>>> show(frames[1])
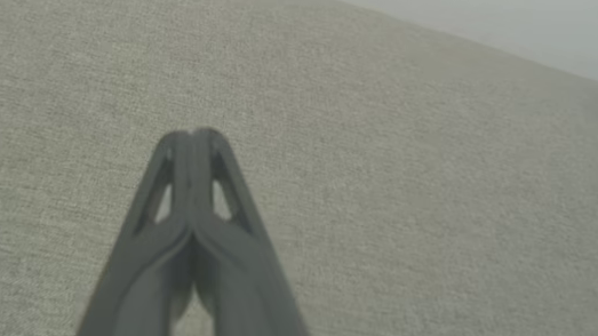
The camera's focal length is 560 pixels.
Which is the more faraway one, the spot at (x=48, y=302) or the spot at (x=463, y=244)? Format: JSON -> {"result": "spot at (x=463, y=244)"}
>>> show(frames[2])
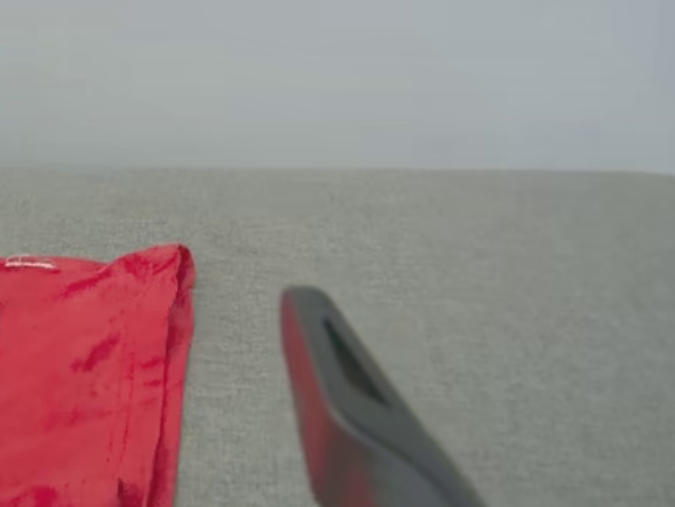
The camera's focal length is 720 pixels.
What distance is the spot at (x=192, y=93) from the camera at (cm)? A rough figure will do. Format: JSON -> {"result_cm": 57}
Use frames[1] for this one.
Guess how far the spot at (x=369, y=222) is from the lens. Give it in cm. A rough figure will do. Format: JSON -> {"result_cm": 28}
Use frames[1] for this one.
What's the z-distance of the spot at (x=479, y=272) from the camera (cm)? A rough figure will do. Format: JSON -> {"result_cm": 29}
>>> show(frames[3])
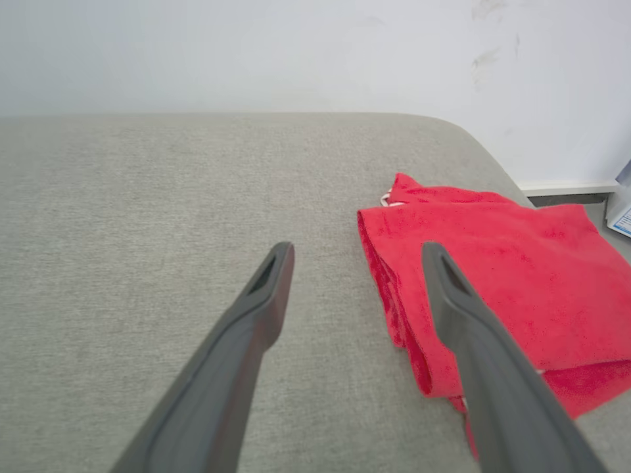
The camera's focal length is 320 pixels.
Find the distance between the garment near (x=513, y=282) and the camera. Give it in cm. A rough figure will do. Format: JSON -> {"result_cm": 19}
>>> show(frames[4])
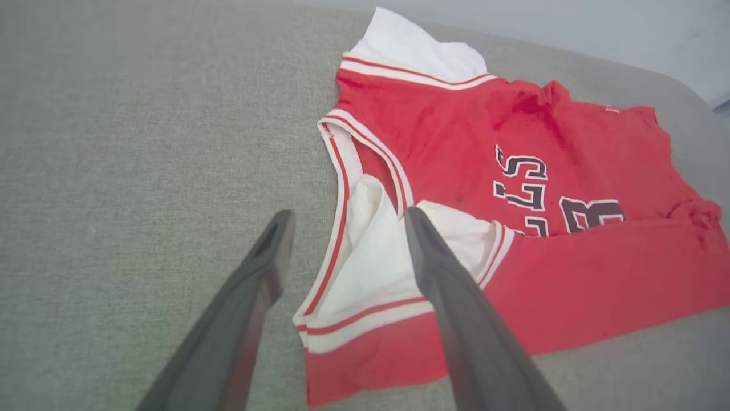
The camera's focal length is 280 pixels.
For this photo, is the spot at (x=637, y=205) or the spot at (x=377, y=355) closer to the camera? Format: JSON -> {"result": "spot at (x=377, y=355)"}
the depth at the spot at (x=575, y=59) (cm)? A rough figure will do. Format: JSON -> {"result_cm": 40}
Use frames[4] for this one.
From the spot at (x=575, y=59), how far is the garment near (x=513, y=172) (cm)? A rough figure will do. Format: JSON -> {"result_cm": 29}
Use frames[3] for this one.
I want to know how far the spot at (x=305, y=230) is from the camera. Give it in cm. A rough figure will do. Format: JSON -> {"result_cm": 25}
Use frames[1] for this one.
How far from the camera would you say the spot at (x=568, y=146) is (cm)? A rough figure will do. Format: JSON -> {"result_cm": 41}
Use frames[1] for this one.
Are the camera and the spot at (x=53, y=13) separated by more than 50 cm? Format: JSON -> {"result": false}
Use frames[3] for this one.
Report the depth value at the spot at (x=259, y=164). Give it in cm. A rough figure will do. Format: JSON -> {"result_cm": 30}
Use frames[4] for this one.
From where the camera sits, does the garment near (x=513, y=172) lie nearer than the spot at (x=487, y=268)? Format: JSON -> {"result": false}
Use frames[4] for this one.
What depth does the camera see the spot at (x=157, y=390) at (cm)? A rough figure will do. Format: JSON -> {"result_cm": 5}
